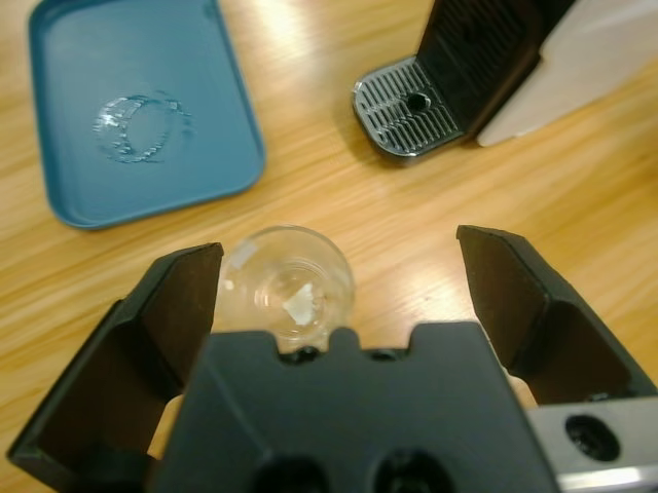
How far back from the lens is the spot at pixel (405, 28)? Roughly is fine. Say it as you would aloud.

Thirty centimetres.

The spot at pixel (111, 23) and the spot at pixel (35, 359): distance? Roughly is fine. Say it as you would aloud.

Thirty centimetres.

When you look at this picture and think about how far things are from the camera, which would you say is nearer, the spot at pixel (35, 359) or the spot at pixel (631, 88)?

The spot at pixel (35, 359).

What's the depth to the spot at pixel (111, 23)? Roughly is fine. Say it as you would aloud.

Twenty-seven centimetres.

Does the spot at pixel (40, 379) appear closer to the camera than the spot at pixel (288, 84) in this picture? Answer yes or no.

Yes.

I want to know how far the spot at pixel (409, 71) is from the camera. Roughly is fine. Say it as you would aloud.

Twenty-six centimetres.

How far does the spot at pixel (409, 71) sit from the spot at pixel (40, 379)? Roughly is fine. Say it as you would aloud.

Thirty-seven centimetres.

